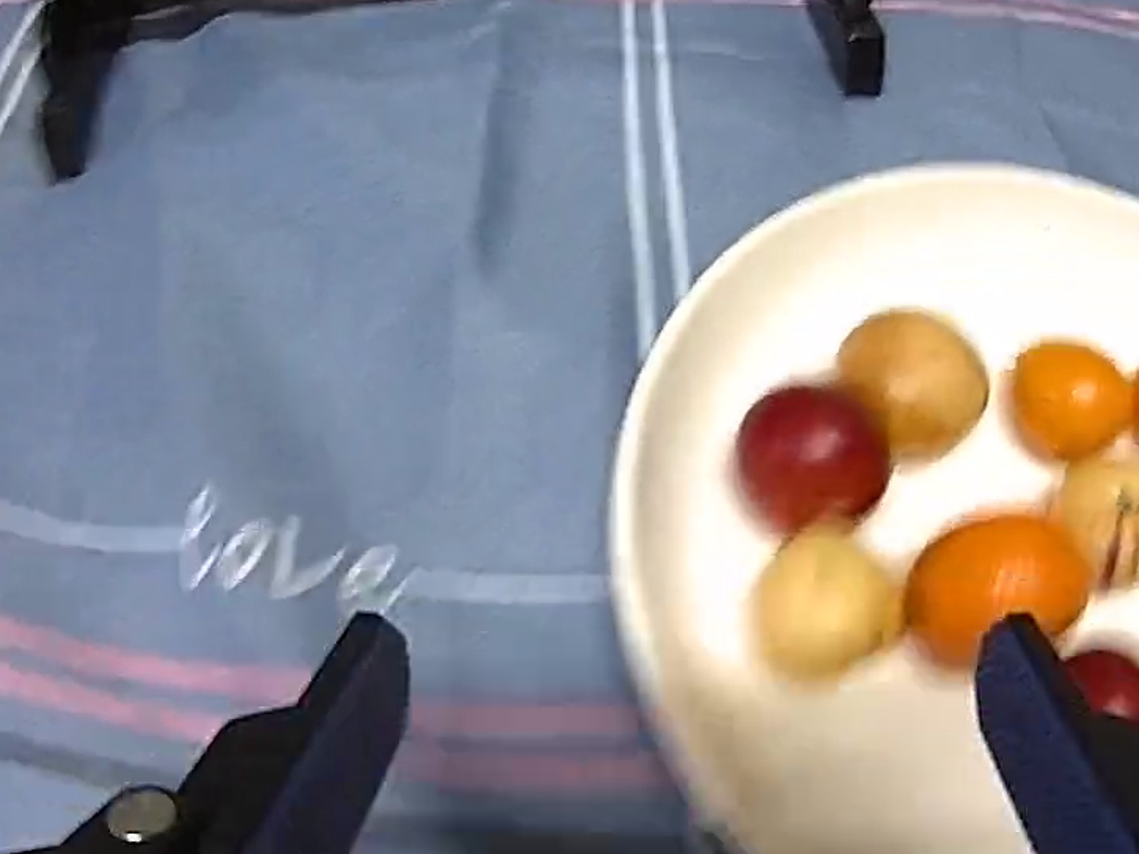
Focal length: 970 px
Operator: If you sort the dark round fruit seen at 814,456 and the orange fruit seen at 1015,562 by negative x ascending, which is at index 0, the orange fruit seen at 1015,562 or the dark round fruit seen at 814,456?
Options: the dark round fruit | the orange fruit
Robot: the orange fruit
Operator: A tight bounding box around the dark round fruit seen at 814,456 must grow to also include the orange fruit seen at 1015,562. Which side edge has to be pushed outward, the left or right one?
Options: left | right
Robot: right
